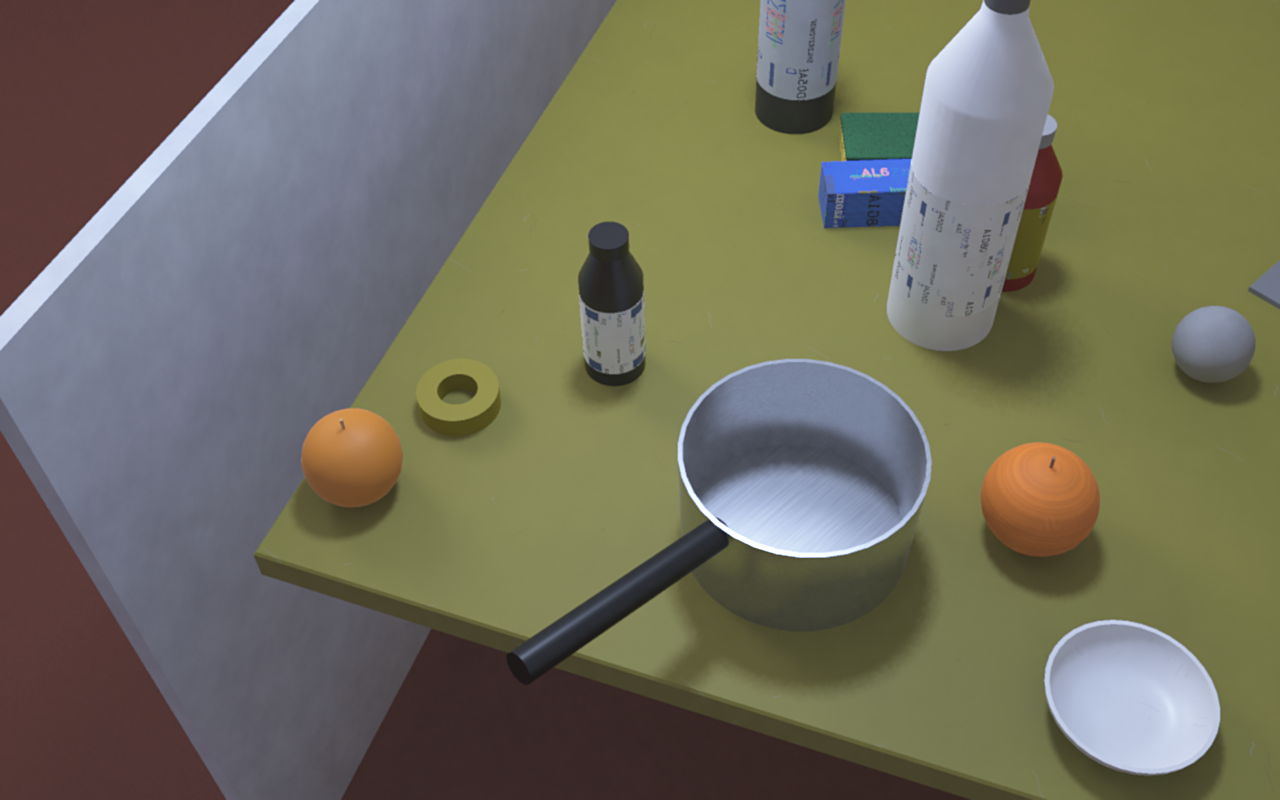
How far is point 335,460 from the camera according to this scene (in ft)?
3.080

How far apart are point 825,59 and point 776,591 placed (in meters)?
0.555

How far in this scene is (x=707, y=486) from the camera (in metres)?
0.988

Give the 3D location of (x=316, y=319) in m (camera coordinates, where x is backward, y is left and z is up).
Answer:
(-1.288, 0.315, 0.078)

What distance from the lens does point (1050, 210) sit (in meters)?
1.063

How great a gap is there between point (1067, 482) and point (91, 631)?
4.652ft

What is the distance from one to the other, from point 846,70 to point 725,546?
65.3cm

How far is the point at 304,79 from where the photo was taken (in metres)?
1.160

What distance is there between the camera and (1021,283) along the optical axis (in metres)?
1.116

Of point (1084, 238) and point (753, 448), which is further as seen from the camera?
point (1084, 238)

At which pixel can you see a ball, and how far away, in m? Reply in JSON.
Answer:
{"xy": [1213, 344], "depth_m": 1.008}

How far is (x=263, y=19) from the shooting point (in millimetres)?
2780

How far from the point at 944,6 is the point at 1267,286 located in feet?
1.564

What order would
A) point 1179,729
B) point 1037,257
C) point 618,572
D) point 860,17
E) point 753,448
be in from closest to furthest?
point 1179,729 → point 618,572 → point 753,448 → point 1037,257 → point 860,17

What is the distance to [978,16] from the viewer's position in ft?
2.924

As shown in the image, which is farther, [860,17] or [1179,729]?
[860,17]

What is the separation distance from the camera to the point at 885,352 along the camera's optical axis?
1078 millimetres

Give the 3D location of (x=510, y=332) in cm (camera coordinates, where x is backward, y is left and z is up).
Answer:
(-110.1, 10.8, 5.6)
